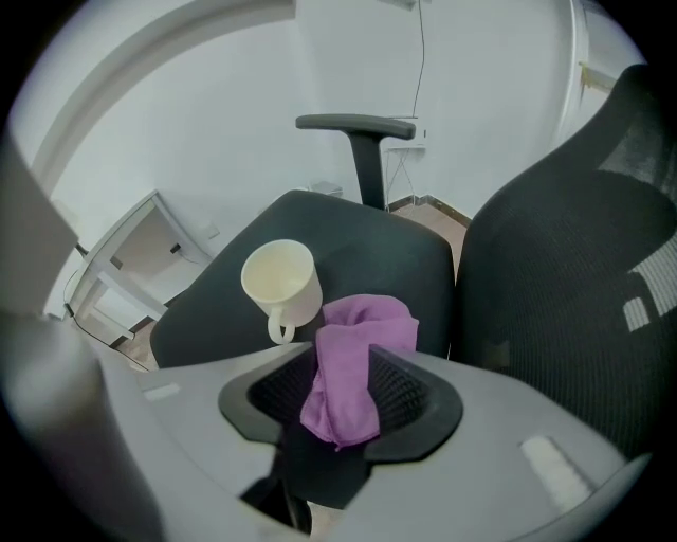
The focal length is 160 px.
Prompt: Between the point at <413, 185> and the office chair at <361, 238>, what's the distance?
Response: That's roughly 106.3 cm.

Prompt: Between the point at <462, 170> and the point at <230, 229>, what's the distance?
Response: That's roughly 148.2 cm.

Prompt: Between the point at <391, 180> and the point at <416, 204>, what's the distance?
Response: That's roughly 34.2 cm.

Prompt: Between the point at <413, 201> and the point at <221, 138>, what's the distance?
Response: That's roughly 132.1 cm.

